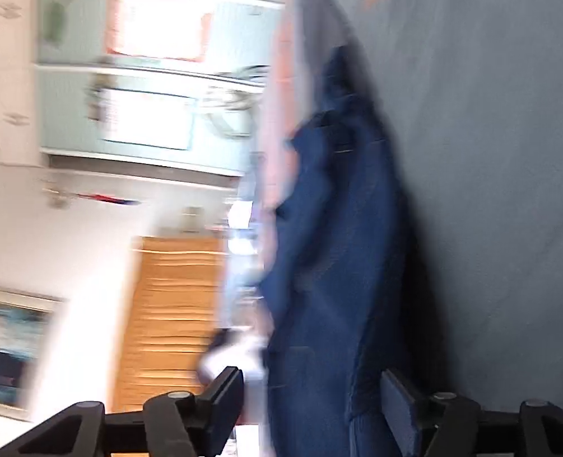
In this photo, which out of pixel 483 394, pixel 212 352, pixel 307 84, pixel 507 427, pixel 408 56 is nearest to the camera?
pixel 507 427

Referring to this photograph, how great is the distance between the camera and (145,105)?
2658 millimetres

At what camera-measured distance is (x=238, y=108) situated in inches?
106.83

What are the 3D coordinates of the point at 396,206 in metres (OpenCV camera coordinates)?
(0.070, -0.014, 0.252)

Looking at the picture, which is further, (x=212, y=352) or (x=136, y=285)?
(x=136, y=285)

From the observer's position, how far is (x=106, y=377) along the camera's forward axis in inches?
74.26

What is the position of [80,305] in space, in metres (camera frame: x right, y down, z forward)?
(-1.136, 0.401, 2.149)

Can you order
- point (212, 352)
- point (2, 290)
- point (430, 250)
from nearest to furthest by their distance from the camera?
1. point (430, 250)
2. point (212, 352)
3. point (2, 290)

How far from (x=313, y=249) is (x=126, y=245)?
2.320 meters

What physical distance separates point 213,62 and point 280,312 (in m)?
2.345

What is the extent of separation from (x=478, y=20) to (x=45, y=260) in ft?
8.674

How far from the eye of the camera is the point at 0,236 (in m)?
2.336

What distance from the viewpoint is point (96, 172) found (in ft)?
9.680

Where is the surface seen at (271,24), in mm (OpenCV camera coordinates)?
(-75, -1243, 2336)

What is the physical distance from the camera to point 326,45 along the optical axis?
58.6 cm

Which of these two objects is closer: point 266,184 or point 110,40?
point 266,184

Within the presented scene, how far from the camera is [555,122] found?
0.131 metres

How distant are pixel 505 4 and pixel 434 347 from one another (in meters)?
0.179

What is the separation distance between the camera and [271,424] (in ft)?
1.600

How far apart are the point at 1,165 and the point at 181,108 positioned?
62.40 inches

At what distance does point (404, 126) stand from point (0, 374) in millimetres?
2257

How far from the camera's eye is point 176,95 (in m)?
2.625

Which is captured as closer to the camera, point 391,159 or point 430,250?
point 430,250
